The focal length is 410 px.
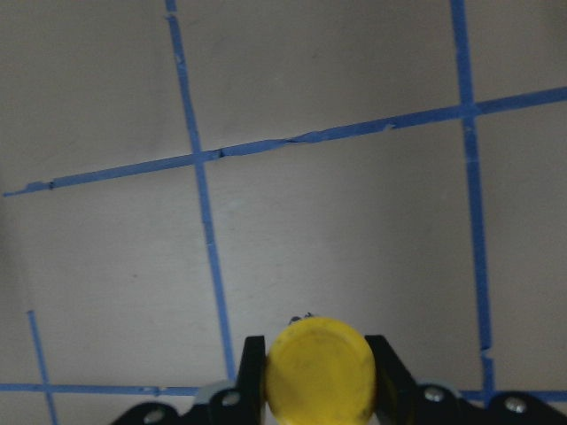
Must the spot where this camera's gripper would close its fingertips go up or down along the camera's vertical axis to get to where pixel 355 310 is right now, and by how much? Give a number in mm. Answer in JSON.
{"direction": "down", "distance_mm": 30}

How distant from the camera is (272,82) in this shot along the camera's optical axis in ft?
1.178

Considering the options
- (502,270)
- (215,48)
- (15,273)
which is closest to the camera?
(502,270)

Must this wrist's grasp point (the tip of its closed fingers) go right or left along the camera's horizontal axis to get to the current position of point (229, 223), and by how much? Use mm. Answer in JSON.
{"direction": "left", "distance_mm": 65}

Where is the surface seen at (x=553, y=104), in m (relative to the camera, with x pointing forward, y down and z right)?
(0.305, -0.081, 0.200)

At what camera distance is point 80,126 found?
42.1cm

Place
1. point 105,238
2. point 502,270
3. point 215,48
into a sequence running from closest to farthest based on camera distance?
point 502,270 → point 215,48 → point 105,238

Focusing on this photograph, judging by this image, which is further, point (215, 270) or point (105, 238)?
point (105, 238)

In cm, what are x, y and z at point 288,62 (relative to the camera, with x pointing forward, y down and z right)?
(35.3, -13.0, 0.3)

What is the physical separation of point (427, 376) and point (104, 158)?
0.376 metres

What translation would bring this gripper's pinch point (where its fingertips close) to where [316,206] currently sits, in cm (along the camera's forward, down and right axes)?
(20.8, -6.4, 1.7)

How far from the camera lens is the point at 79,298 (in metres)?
0.461

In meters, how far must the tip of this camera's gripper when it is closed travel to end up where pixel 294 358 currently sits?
0.018

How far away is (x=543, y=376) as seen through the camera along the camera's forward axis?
34.0 cm

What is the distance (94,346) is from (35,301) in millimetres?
90

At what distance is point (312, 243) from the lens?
0.375 meters

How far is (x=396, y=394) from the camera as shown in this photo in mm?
119

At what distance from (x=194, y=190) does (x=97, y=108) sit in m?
0.131

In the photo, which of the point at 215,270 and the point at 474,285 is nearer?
the point at 474,285

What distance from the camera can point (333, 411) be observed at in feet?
0.461

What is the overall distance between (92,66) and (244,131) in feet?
0.564

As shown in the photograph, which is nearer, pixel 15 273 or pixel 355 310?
pixel 355 310

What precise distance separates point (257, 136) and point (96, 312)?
0.271 m

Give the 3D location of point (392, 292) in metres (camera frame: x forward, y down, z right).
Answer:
(0.363, 0.070, 0.095)

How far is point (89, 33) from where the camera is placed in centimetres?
40.0

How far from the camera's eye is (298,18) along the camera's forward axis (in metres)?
0.344

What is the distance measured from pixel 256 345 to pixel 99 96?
35.4cm
